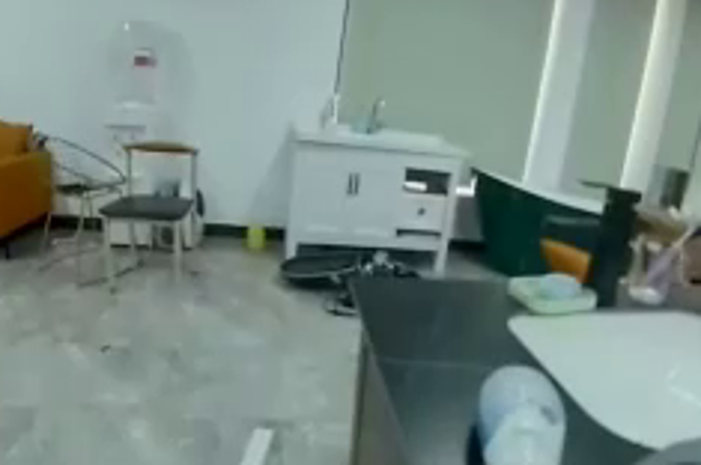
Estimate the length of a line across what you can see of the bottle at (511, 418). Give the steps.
Actual size ≈ 6.3 cm
Edge pixels: (478, 418), (565, 418)
Apparent size = 565 - 478 = 87 px
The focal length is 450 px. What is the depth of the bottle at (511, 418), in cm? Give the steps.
Distance from the camera = focal length · actual size / apparent size = 450 · 6.3 / 87 = 32.6 cm
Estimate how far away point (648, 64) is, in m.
3.286
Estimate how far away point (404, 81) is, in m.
2.854
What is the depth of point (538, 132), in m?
3.197
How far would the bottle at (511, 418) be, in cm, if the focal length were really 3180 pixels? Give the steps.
Distance from the camera = focal length · actual size / apparent size = 3180 · 6.3 / 87 = 230.3 cm
